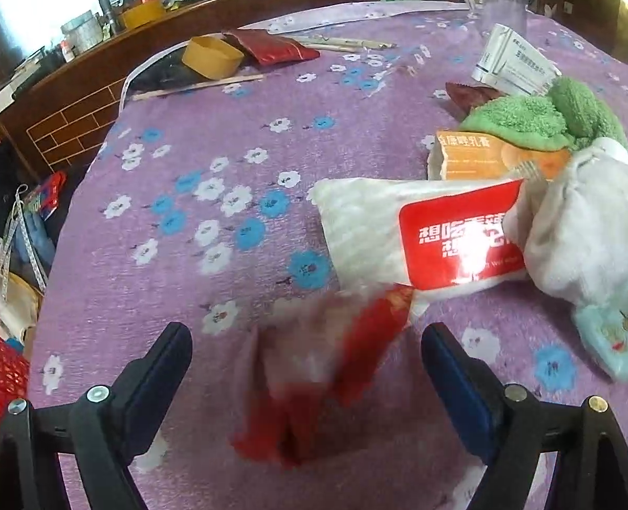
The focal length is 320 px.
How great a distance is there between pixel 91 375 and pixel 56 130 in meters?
0.95

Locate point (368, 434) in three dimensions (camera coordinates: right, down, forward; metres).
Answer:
(0.022, 0.071, 0.112)

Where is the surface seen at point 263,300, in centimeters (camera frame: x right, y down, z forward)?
(-2.5, 2.2, 15.6)

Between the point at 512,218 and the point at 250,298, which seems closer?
the point at 512,218

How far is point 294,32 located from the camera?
17.76 inches

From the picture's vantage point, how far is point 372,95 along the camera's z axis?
0.869ft

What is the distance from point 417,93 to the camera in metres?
0.26

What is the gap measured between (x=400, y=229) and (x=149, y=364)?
10.5 centimetres

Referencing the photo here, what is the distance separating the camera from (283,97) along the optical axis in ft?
0.94

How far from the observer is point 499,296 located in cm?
13.7

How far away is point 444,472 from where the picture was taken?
9.7 centimetres

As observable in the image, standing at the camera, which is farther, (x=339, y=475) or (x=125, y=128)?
(x=125, y=128)

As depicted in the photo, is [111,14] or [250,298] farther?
[111,14]

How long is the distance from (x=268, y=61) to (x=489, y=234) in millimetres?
329

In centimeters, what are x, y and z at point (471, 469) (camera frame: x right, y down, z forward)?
(6.2, 8.6, 9.5)

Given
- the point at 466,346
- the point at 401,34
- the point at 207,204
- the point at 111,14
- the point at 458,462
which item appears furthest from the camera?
the point at 111,14

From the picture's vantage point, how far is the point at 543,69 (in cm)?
18.8

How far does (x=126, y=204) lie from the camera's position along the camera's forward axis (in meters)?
0.22

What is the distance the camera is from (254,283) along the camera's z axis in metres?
0.16

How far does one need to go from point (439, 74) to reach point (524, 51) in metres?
0.12

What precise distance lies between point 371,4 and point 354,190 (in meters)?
0.58

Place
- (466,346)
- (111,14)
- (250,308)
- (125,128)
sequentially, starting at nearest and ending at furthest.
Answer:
(466,346), (250,308), (125,128), (111,14)

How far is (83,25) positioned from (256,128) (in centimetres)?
79.3
